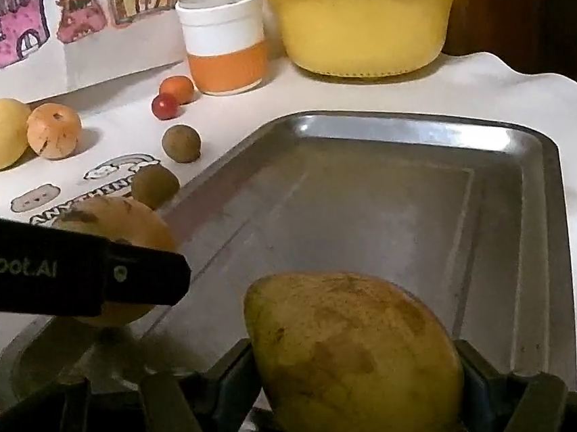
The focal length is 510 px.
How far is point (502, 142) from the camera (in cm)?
33.4
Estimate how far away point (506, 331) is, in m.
0.19
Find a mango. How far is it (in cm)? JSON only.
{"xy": [356, 372], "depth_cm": 10.7}
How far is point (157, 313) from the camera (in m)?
0.21
